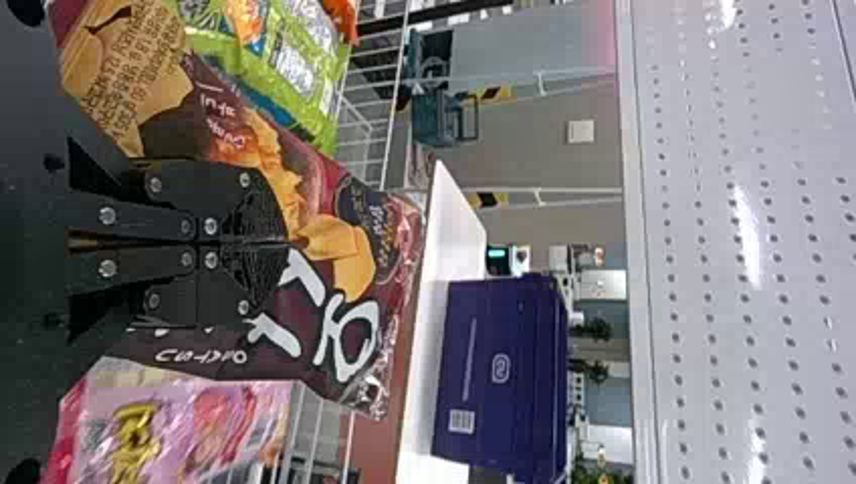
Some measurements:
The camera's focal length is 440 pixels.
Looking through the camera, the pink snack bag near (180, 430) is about 28.1 centimeters away.
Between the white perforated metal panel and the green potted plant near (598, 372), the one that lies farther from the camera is the green potted plant.
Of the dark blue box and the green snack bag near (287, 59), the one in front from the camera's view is the green snack bag.
